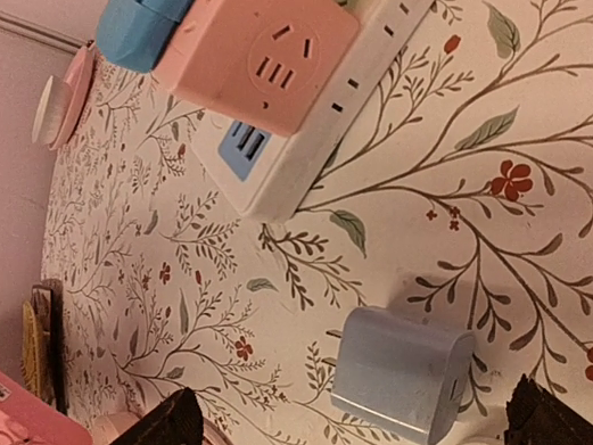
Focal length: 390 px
- If a robot that mixes up left and right were told to grab the one on the left in this view, which of the white power strip or the plug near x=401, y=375 would it grab?
A. the plug
B. the white power strip
- A. the plug
- Suppose the image were accidentally flipped top-to-bottom. On which side of centre would the plug then be, right or left?
A. left
B. right
- B. right
- If you crop this photo from the bottom edge upward, is the white power strip the last of the two to be cut away, compared with the plug?
A. no
B. yes
- B. yes
